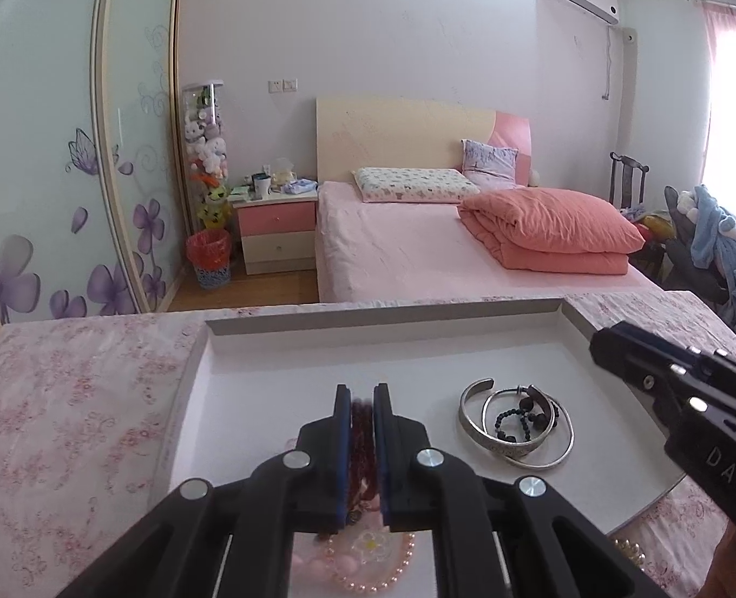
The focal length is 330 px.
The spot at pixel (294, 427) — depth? Roughly 7.8 inches from the viewpoint.
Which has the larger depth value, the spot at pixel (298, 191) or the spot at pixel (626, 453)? The spot at pixel (298, 191) is the more distant one.
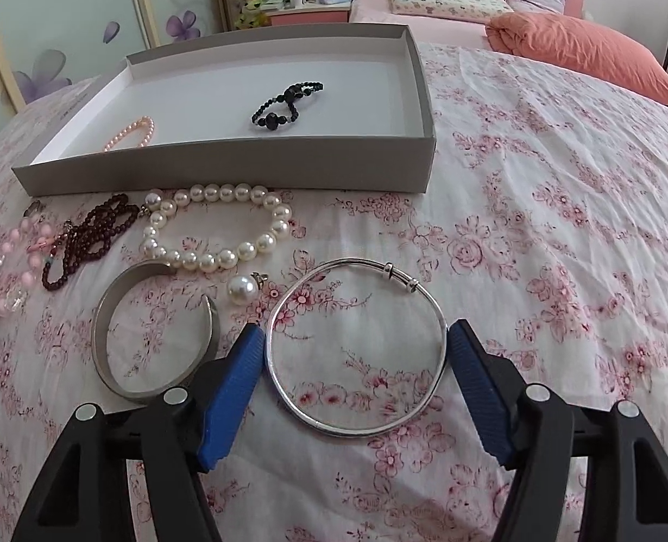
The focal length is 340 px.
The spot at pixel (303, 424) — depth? Roughly 4.3 inches from the viewpoint.
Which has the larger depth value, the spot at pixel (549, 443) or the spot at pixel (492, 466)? The spot at pixel (492, 466) is the more distant one.
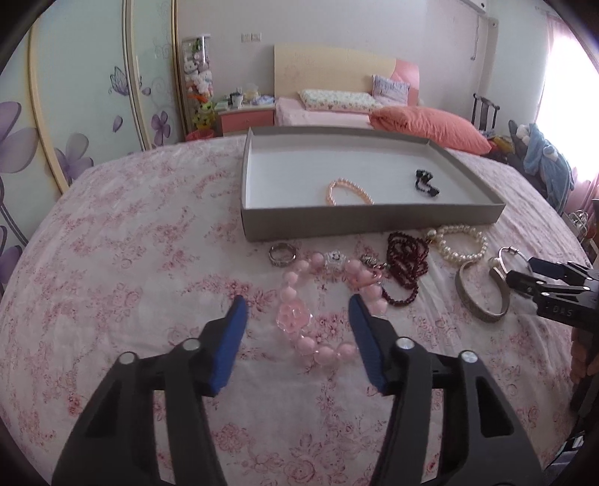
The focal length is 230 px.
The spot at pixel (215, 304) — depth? Roughly 5.9 inches from the viewpoint.
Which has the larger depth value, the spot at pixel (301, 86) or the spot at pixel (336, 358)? The spot at pixel (301, 86) is the more distant one.
